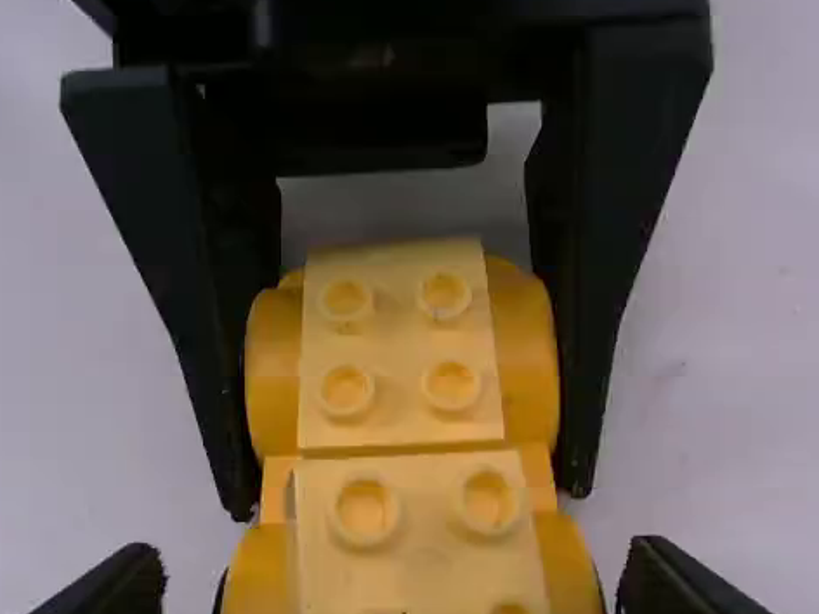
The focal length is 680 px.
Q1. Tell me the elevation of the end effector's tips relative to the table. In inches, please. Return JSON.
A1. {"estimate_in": 1.5}

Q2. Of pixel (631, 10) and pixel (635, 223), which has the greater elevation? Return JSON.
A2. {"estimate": "pixel (631, 10)"}

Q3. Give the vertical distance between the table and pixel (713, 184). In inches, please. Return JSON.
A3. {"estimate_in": 0.0}

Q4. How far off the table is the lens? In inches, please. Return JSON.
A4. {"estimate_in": 5.4}

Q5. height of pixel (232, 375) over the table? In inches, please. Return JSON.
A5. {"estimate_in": 1.2}

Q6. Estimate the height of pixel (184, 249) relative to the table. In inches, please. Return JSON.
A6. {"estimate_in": 2.0}

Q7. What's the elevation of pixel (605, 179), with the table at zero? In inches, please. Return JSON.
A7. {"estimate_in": 2.2}

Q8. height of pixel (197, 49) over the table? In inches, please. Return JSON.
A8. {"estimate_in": 2.6}

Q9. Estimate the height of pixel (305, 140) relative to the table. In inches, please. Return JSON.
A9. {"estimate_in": 1.4}

